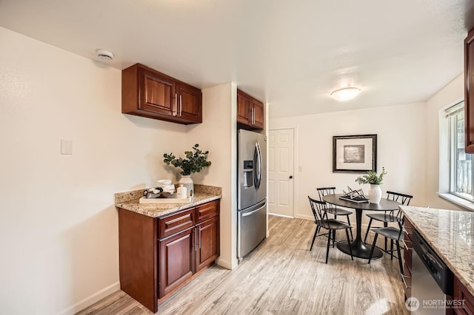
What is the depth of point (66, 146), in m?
1.691
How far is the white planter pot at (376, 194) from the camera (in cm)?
264.8
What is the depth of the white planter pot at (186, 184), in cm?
228.5
